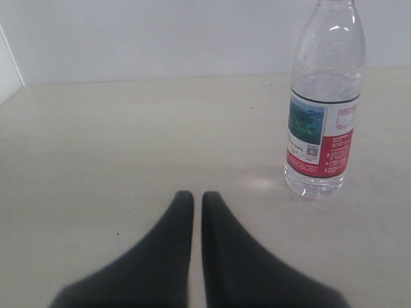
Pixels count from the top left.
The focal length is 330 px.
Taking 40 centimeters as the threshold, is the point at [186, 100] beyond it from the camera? Yep.
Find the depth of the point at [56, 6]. 62.7 centimeters.
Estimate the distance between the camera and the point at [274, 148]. 46.4 centimeters.
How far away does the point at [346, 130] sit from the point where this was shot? 32.2 centimeters.
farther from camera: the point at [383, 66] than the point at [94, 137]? Yep.
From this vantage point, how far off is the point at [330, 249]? 32.4 centimeters.
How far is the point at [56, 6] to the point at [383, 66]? 65.4 centimeters.
